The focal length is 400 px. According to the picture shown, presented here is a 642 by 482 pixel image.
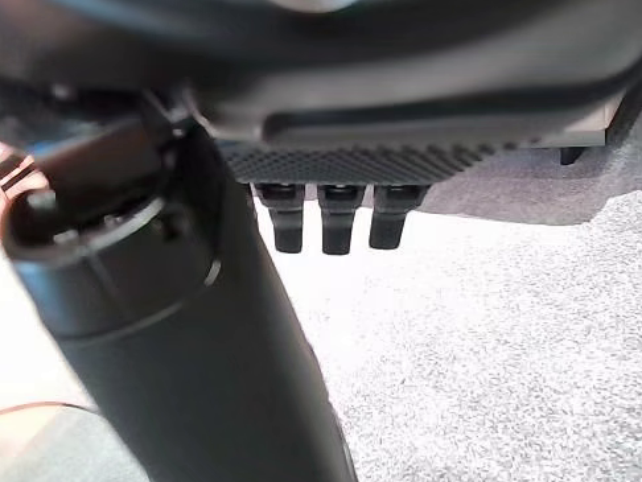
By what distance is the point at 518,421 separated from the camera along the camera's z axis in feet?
1.527

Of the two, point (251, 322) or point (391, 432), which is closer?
point (251, 322)

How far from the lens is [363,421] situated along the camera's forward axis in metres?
0.548

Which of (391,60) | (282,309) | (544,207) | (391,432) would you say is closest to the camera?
(391,60)

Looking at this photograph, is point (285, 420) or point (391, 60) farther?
point (285, 420)

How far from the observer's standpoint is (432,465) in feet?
1.528

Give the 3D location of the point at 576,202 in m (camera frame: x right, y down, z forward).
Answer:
(0.415, -0.060, 0.678)

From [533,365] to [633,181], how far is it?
36.5 centimetres

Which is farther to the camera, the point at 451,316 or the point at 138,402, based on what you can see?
the point at 451,316

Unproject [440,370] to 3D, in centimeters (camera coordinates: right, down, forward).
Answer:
(16.8, 18.4, 55.6)

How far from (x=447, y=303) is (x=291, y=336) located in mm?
604

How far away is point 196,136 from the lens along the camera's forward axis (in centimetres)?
6.5

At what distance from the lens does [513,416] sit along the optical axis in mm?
471

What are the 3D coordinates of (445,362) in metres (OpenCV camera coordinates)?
(0.177, 0.174, 0.563)

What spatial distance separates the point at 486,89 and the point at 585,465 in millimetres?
506

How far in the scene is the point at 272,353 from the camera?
0.245 ft

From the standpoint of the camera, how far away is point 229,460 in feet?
0.242

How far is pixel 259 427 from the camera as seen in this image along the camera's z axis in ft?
0.244

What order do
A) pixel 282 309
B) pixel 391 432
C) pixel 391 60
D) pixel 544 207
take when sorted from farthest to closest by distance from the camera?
pixel 544 207 → pixel 391 432 → pixel 282 309 → pixel 391 60

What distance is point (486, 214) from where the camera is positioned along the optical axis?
29.78 inches

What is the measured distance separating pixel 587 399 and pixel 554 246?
25.6 centimetres

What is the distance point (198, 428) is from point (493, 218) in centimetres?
75.1

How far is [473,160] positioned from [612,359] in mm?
533
